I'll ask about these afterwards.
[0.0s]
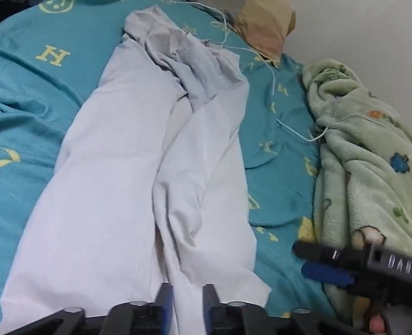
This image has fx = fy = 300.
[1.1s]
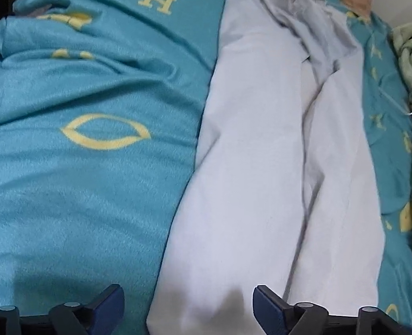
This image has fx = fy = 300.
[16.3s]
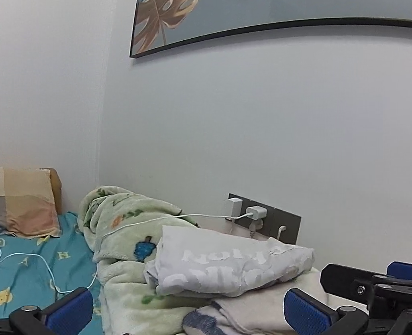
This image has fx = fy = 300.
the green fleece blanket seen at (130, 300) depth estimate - 18.7 inches
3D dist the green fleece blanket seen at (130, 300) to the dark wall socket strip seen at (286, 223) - 19.0 inches
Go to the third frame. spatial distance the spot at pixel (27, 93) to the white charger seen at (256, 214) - 50.7 inches
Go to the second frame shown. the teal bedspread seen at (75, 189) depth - 7.7 inches
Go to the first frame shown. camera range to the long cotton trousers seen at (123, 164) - 11.9 inches
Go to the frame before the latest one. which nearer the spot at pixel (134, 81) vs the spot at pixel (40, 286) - the spot at pixel (40, 286)
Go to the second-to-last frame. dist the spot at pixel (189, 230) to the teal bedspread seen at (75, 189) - 3.4 inches
